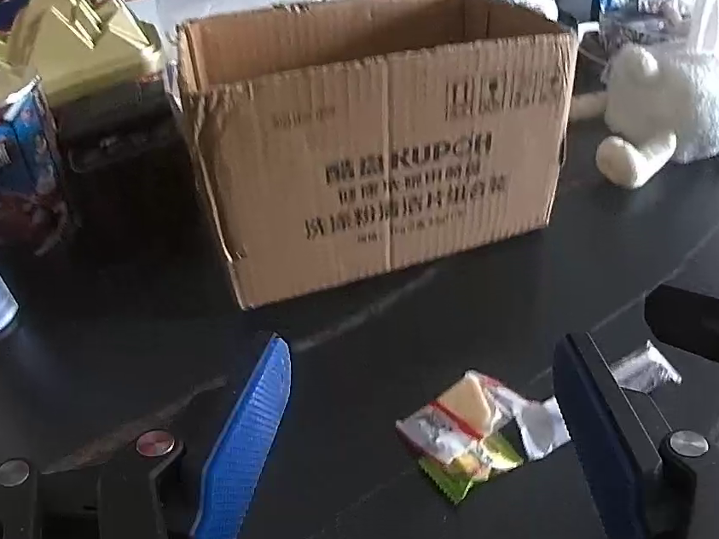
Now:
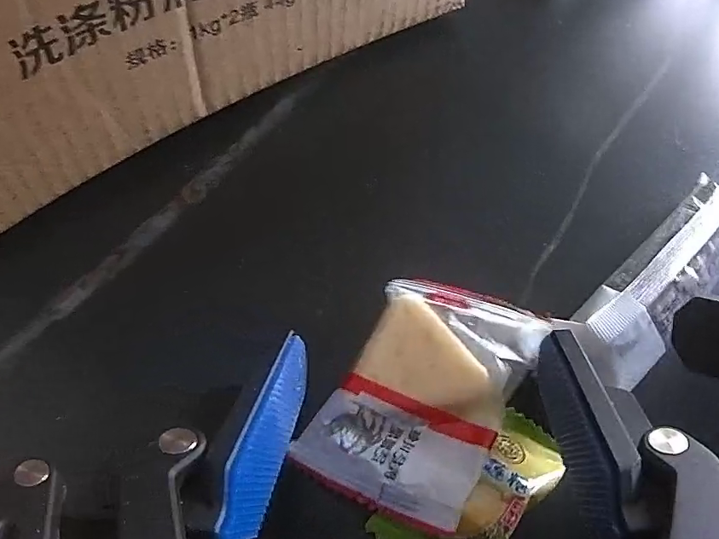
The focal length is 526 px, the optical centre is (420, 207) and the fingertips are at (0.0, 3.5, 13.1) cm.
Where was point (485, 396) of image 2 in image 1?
[485, 424]
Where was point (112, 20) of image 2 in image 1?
[354, 221]
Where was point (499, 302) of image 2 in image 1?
[511, 389]
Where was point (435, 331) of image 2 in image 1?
[476, 394]
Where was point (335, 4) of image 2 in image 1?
[466, 224]
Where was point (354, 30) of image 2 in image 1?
[476, 238]
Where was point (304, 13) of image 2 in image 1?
[449, 227]
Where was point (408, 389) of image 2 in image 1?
[456, 411]
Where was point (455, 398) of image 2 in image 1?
[473, 420]
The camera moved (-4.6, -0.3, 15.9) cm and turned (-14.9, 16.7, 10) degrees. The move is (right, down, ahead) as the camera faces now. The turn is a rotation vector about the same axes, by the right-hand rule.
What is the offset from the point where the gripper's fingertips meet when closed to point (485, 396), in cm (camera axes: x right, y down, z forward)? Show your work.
In image 1: (485, 424)
Lens distortion: significant, but it mostly cancels in the depth
Without the rotation = (485, 424) rotated by (14.9, -16.7, -10) degrees = (354, 276)
Disparity in x = 354 - 485 = -131 px
Pixels from centre = 354 - 420 = -66 px
Depth = (focal length * move right - pixels from centre * move ahead) / disparity = (526 * (-4.6) - (-66) * 15.9) / (-131) = (-2419.6 - (-1049.4)) / (-131) = -1370.2 / (-131) = 10.5 cm
Right of the camera ~ 1.4 cm
Down from the camera ~ 4.0 cm
Offset = (right, down, depth) - fingertips = (1.4, 4.0, 10.5) - (0.0, 3.5, 13.1) = (1.4, 0.5, -2.6) cm
Between the fingers? maybe
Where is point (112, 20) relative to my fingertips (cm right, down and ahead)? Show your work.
In image 1: (354, 221)
Lens distortion: too large to triangulate
Depth ~ 11.9 cm
Right of the camera ~ -8.4 cm
Down from the camera ~ -5.1 cm
Offset = (right, down, depth) - fingertips = (-8.4, -5.1, 11.9) - (0.0, 3.5, 13.1) = (-8.4, -8.6, -1.2) cm
Between the fingers? no
